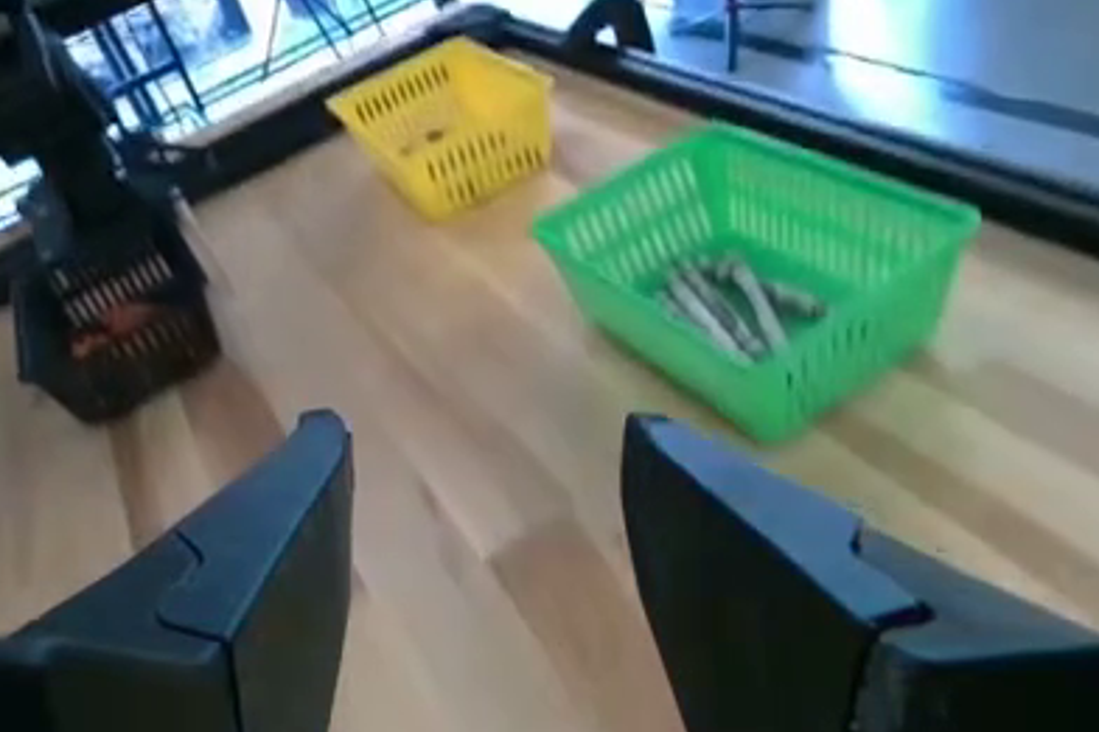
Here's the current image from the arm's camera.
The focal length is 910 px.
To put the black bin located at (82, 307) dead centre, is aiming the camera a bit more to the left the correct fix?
yes
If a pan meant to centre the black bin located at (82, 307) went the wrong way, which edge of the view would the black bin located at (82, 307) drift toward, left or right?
left
